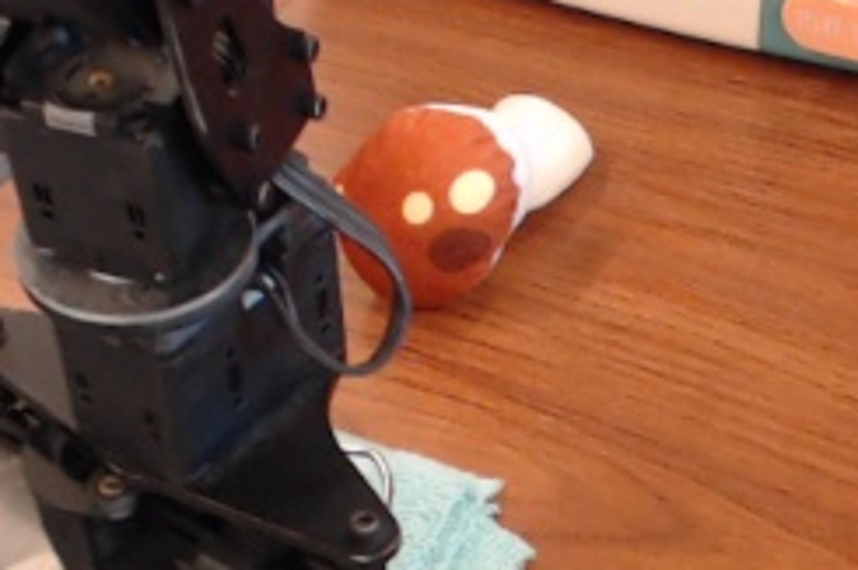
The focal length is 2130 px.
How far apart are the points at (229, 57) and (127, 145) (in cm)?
2.7
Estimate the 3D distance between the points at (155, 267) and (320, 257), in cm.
4.3
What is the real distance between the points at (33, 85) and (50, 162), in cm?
1.2
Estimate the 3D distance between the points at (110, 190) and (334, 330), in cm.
7.0
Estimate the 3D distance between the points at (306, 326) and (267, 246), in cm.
2.5
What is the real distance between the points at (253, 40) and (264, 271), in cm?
5.0
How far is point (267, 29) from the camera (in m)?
0.340
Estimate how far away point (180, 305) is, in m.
0.351
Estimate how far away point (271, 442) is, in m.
0.393
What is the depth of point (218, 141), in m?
0.332
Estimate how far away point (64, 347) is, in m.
0.376
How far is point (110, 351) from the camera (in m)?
0.367
